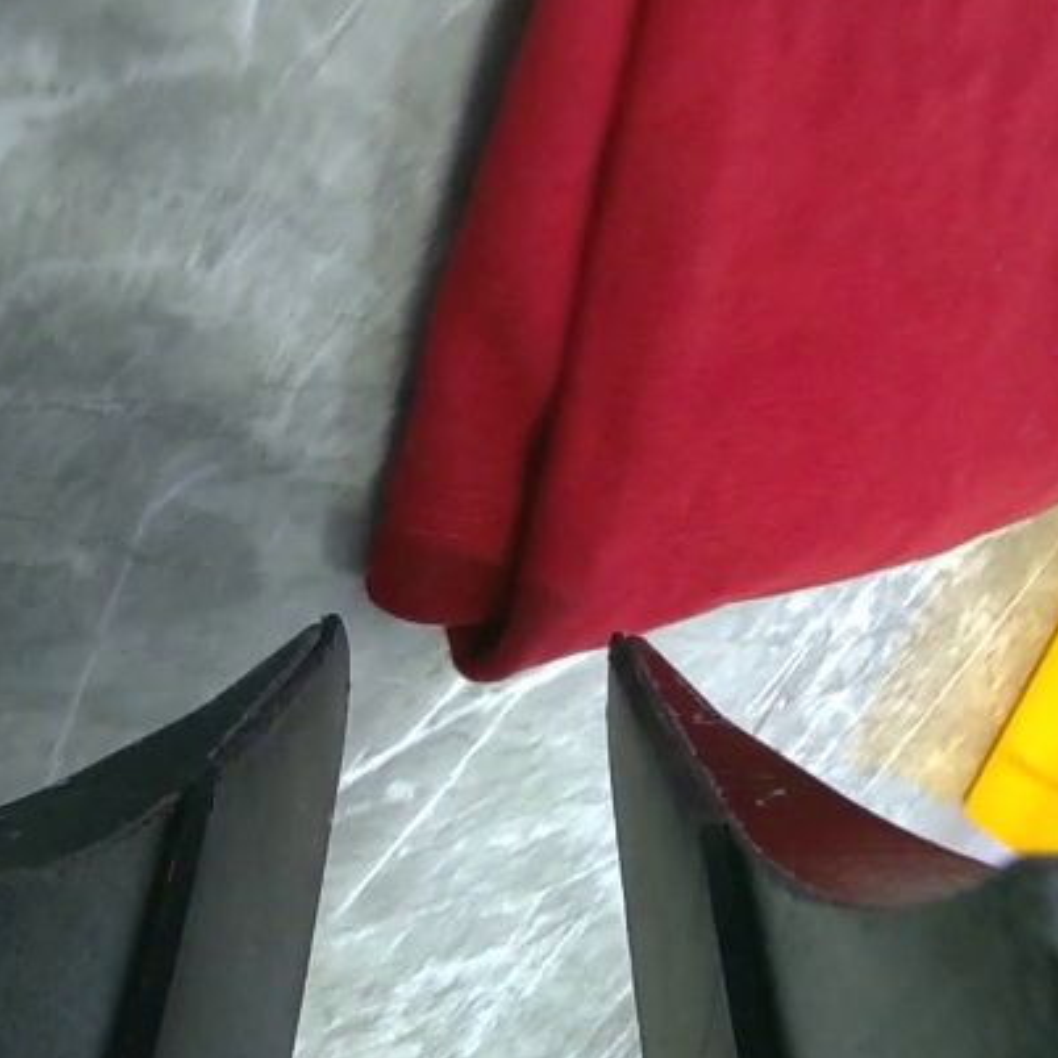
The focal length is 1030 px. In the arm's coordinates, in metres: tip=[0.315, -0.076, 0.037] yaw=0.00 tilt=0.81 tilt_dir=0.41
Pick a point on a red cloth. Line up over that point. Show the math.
Red cloth: at (856, 188)
Going straight down, the gripper lands at: (420, 611)
Offset right in the image ≈ 0.084 m
Offset up in the image ≈ 0.052 m
Image right, in the arm's axes = (cos(yaw), sin(yaw)) = (cos(0.00), sin(0.00)) = (1.000, 0.000)
Image up, in the arm's axes = (-sin(yaw), cos(yaw)) = (0.000, 1.000)
Move = offset right × image right + offset up × image up = 0.084 × (1.000, 0.000) + 0.052 × (0.000, 1.000) = (0.084, 0.052) m
Target = tip + move = (0.315, -0.076) + (0.084, 0.052) = (0.399, -0.024) m
Distance to move = √(0.084² + 0.052²) = 0.099 m
Lined up to begin with (within 0.02 m)? 0.099 ≥ 0.02, so no
